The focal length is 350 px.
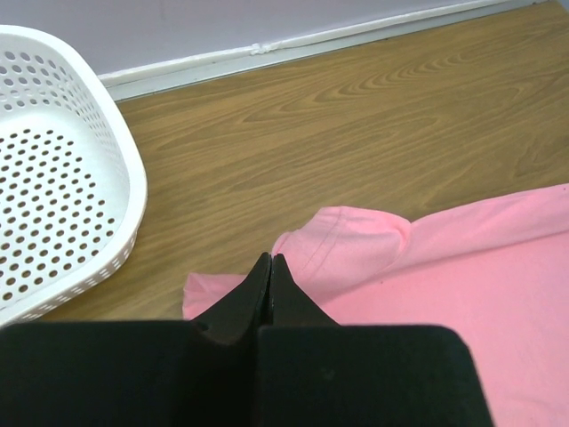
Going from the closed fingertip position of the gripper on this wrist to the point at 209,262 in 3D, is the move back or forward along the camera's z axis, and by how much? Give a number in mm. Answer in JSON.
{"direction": "forward", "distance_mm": 174}

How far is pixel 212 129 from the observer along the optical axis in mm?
380

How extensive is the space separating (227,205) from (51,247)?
0.521 ft

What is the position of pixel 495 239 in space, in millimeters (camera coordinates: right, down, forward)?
(224, 23, 371)

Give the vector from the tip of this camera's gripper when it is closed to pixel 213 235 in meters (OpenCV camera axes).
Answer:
(-0.065, 0.000, 0.184)

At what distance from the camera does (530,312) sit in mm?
353

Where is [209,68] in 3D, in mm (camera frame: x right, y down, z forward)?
(-95, -182, 422)

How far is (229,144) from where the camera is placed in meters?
0.38

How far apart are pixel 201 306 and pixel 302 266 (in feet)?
0.32

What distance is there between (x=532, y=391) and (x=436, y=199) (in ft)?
0.67

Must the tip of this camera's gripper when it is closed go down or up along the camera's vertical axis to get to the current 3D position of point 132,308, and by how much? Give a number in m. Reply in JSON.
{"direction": "down", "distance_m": 0.061}

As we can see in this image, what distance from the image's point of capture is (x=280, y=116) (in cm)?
40.0

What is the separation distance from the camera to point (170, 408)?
3.3 centimetres

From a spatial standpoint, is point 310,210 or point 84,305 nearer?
point 84,305

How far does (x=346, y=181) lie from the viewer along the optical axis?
0.38 meters

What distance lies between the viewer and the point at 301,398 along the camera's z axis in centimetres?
2.9

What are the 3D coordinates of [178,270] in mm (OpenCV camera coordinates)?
(-99, 48, 316)

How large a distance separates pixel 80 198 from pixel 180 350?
0.34 metres

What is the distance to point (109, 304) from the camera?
0.973 ft

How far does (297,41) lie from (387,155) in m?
0.20

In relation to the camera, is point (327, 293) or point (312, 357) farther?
point (327, 293)

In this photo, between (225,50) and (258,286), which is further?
(225,50)

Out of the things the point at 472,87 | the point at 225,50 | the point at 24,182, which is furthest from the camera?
the point at 472,87

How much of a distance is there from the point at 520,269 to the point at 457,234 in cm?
8.4

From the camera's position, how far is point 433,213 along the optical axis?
367mm

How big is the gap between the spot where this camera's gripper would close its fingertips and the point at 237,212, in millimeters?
204

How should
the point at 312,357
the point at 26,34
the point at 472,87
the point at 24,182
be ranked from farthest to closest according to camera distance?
1. the point at 472,87
2. the point at 24,182
3. the point at 26,34
4. the point at 312,357
